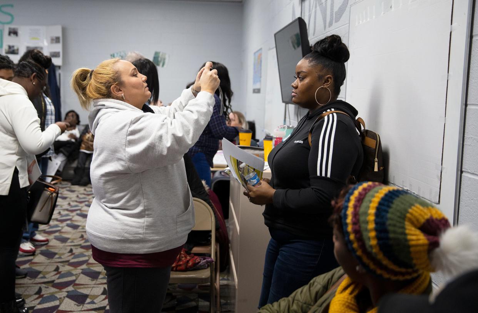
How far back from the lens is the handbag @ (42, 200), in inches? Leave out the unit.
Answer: 148.8
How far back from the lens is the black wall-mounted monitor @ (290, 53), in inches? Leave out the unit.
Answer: 169.0
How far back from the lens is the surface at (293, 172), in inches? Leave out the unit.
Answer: 98.8
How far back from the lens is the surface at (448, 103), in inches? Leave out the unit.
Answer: 87.8
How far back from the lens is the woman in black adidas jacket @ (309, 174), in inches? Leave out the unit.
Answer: 96.4
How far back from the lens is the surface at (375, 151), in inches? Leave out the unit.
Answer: 101.2
